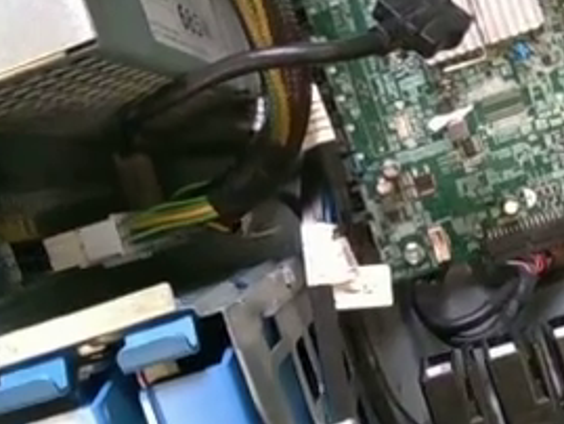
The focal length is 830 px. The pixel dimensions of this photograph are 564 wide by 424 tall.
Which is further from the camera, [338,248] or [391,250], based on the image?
[391,250]

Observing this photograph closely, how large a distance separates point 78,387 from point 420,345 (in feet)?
0.531

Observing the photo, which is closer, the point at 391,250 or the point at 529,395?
the point at 529,395

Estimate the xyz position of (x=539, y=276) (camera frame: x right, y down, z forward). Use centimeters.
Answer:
(9.5, 2.3, 29.6)

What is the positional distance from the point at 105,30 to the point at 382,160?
151 mm

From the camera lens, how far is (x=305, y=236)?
0.259 metres

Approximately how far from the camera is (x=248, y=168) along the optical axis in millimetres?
251

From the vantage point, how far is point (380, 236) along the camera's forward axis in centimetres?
31.3

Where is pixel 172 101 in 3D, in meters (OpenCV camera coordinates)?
(-0.029, -0.030, 0.235)

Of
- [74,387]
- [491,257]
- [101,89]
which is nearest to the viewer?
[74,387]

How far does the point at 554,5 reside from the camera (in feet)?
0.972

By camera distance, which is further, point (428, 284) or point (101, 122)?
point (428, 284)

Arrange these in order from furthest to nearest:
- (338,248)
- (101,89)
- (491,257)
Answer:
(491,257), (338,248), (101,89)

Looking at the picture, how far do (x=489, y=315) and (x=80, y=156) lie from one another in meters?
0.152

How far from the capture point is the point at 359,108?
312 millimetres

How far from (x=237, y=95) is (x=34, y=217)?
0.098m

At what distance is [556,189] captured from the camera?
0.300m

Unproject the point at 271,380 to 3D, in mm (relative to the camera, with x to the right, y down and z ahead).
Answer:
(-2, 41, 199)

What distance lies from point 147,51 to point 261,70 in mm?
33

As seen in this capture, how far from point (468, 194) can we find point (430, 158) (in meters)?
0.020

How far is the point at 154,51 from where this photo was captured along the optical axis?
8.28 inches

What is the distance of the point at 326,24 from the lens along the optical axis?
12.25 inches

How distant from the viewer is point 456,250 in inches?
12.18
